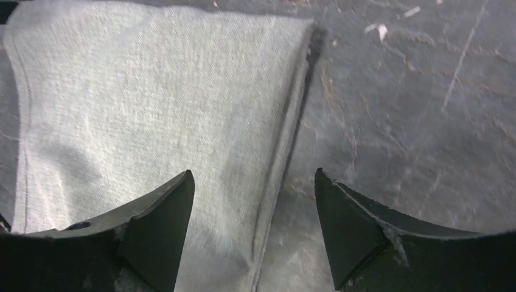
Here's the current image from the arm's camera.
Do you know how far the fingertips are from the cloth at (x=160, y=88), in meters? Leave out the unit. 0.102
